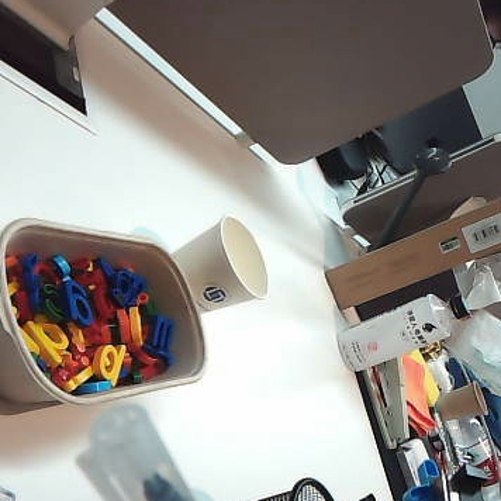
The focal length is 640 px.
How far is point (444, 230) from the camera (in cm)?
94.6
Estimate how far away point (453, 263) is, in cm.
94.8
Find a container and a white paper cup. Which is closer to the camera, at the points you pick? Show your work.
Container: at (13, 373), depth ≈ 34.0 cm
White paper cup: at (223, 262), depth ≈ 50.0 cm
Comparison: 34.0 < 50.0
Answer: container
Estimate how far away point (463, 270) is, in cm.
123.2
